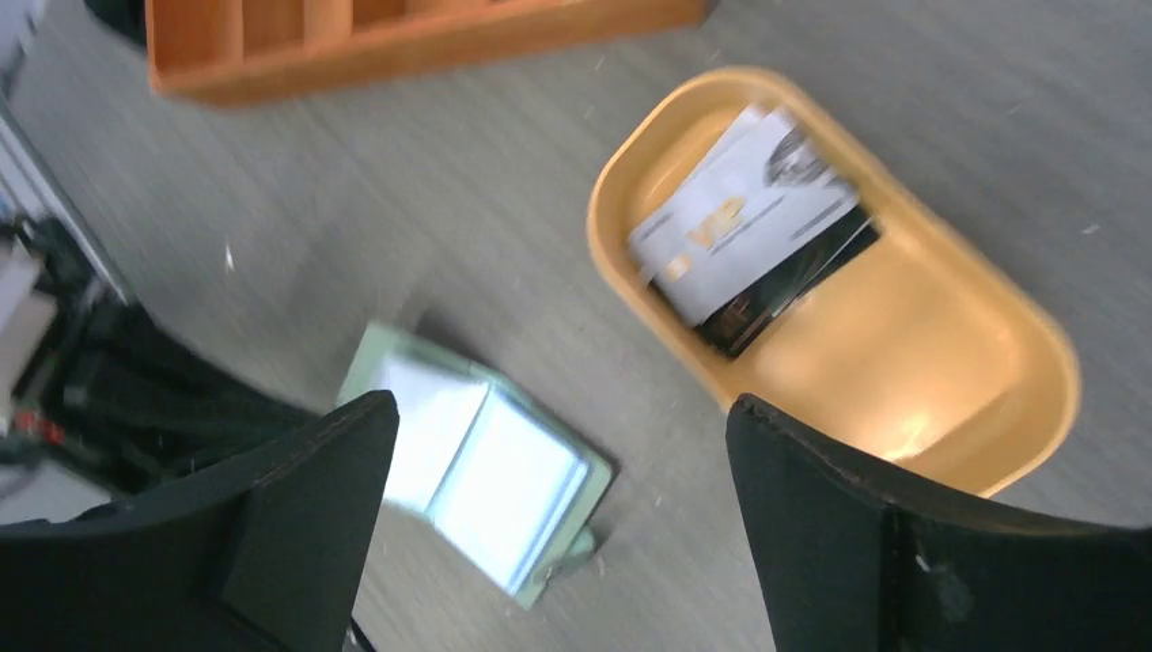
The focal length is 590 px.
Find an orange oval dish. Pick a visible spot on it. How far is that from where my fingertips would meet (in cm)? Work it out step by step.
Where the fingertips would meet: at (556, 404), depth ≈ 14.9 cm
Orange oval dish: at (917, 360), depth ≈ 23.9 cm
Forward = object depth - fingertip depth = 23.9 - 14.9 = 9.0 cm
Right of the fingertips ≈ 14.6 cm
Down from the fingertips ≈ -0.7 cm
Straight-line distance = sqrt(forward^2 + right^2 + down^2) = sqrt(9.0^2 + 14.6^2 + (-0.7)^2) = 17.2 cm
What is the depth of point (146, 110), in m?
0.449
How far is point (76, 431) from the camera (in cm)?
25.0
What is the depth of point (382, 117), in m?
0.352
